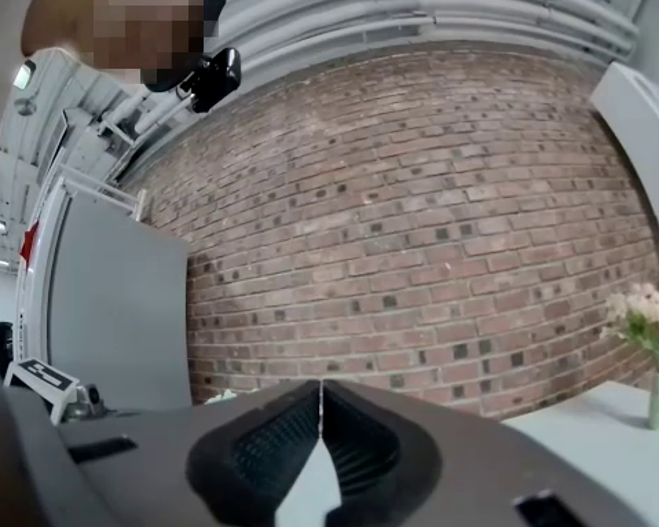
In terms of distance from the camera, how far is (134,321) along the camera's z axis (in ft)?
1.645

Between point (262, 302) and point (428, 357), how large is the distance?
56.8cm

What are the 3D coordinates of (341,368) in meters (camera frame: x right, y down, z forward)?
(0.039, 0.318, 0.589)

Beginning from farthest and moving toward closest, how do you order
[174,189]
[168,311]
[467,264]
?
[174,189] > [168,311] > [467,264]

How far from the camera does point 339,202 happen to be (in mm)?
715

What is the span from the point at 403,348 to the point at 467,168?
637 millimetres

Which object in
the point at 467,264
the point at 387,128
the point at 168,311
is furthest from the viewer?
the point at 387,128

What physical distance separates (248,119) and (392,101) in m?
0.770

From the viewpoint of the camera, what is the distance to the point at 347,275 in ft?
2.131

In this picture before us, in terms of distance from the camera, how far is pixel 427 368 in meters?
0.523

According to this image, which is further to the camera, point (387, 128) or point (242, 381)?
point (387, 128)

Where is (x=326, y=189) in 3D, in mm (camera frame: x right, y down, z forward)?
(-9, -273, 741)

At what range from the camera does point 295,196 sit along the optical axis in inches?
30.40

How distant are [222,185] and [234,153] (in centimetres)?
19.0

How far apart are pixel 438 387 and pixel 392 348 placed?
17.5cm

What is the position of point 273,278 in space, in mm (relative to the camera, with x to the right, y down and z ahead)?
(-200, 53, 720)

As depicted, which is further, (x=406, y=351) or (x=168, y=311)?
(x=168, y=311)

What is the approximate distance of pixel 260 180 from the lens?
841 mm

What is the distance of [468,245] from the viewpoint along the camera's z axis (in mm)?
567

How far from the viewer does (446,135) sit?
664 millimetres

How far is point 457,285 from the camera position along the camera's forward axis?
55.3 cm

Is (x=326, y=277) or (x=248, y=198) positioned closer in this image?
(x=326, y=277)

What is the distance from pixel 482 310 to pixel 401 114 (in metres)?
0.791
